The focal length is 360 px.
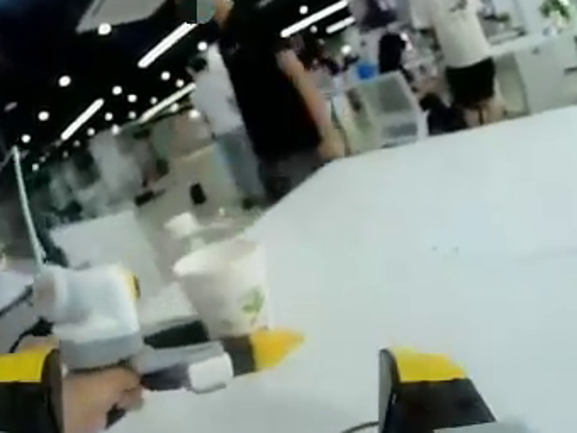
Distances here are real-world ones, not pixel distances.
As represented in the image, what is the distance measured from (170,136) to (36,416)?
4716mm

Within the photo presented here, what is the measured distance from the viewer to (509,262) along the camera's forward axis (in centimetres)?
35.3

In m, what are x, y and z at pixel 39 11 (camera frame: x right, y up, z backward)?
(-2.183, 1.900, -2.299)

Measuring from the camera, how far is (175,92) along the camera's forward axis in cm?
431.4

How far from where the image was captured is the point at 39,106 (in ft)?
12.06

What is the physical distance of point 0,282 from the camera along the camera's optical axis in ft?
1.96

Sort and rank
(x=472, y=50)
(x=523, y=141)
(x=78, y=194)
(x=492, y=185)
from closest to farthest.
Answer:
(x=492, y=185) → (x=523, y=141) → (x=472, y=50) → (x=78, y=194)

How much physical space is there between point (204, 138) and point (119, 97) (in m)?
1.26

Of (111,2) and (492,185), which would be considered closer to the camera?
(492,185)

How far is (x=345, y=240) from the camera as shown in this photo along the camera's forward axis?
592mm

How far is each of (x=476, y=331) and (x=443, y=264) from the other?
13.3 centimetres

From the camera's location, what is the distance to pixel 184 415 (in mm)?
321

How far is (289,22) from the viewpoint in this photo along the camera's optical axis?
15.612 feet

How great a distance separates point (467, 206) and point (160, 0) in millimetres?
3544

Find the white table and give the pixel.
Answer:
(548, 238)

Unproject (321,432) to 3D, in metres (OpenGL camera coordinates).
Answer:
(0.035, -0.176, -0.258)

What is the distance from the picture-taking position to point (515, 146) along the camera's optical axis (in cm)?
63.5

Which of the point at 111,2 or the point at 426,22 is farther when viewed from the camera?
the point at 111,2
